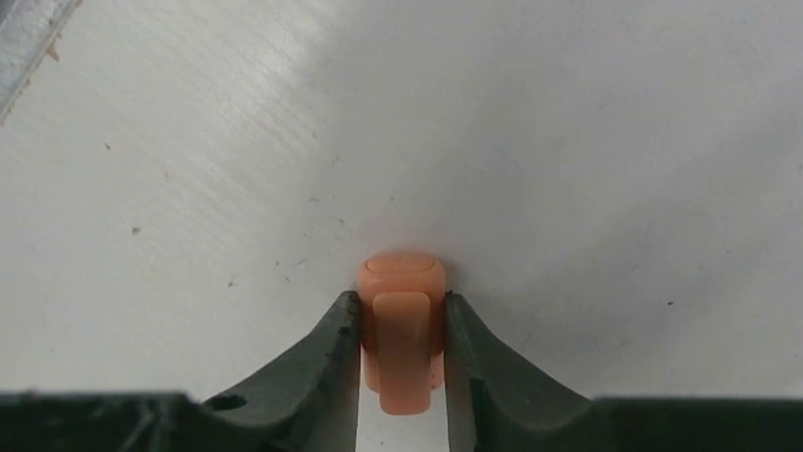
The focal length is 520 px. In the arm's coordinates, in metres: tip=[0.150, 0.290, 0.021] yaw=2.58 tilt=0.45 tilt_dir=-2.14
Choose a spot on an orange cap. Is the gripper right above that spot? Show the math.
Orange cap: at (400, 285)
Where the gripper would land: (404, 304)
Gap right in the picture ~ -0.001 m
Gap up in the picture ~ 0.013 m
Picture right, in the arm's axes = (cos(yaw), sin(yaw)) = (cos(2.58), sin(2.58)) = (-0.846, 0.533)
Picture up, in the arm's axes = (-sin(yaw), cos(yaw)) = (-0.533, -0.846)
Move = gap right * picture right + gap up * picture up = -0.001 * (-0.846, 0.533) + 0.013 * (-0.533, -0.846) = (-0.006, -0.012) m
Goal = tip + move = (0.150, 0.290) + (-0.006, -0.012) = (0.144, 0.278) m
Distance to move = sqrt((-0.006)**2 + (-0.012)**2) = 0.013 m
Lined up (within 0.02 m)? 0.013 < 0.02, so yes
